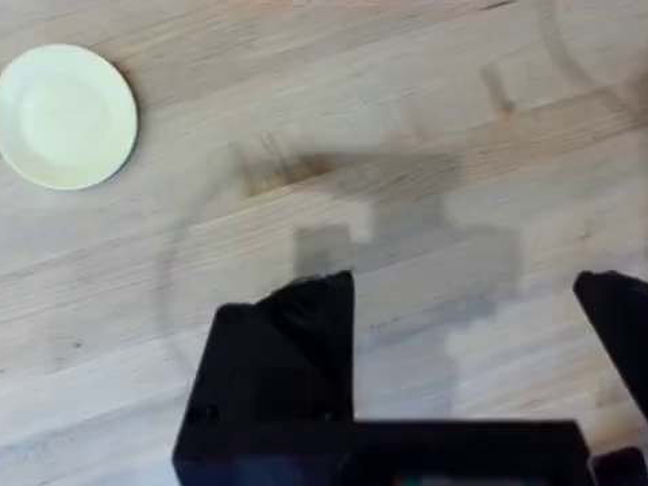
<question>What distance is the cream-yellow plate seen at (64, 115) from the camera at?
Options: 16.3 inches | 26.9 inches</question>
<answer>16.3 inches</answer>
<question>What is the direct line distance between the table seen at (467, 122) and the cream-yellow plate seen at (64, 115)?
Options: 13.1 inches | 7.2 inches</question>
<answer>13.1 inches</answer>
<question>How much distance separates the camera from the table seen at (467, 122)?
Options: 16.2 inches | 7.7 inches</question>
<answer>16.2 inches</answer>
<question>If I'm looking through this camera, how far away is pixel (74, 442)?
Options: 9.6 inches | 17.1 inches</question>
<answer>17.1 inches</answer>
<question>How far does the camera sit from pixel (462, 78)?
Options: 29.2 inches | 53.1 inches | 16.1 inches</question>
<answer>16.1 inches</answer>
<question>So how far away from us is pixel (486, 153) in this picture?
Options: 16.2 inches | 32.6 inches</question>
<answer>16.2 inches</answer>
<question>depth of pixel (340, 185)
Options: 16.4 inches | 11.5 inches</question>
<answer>16.4 inches</answer>
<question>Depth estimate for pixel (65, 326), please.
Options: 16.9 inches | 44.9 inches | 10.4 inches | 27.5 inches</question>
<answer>16.9 inches</answer>
